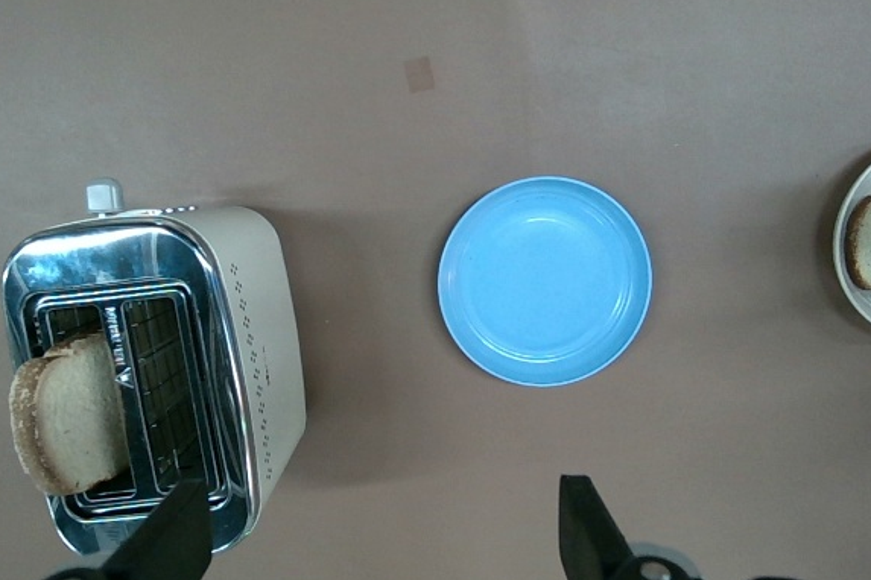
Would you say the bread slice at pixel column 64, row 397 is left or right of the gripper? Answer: Easy: left.
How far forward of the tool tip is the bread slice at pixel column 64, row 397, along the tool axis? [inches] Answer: 8.2 inches or so.
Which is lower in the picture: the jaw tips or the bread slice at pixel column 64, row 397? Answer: The jaw tips are lower in the picture.
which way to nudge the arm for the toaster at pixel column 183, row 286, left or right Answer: It's left for the toaster at pixel column 183, row 286.
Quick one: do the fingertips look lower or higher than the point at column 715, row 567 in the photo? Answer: The fingertips are higher in the photo.
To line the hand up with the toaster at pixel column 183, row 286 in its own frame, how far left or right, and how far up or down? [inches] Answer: It's 5.9 inches left and 1.1 inches up.
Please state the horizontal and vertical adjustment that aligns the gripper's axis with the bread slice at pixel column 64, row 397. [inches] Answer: You'd move 8.8 inches left and 1.6 inches down.
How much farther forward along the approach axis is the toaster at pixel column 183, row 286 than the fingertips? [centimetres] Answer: Something like 22.7 centimetres.
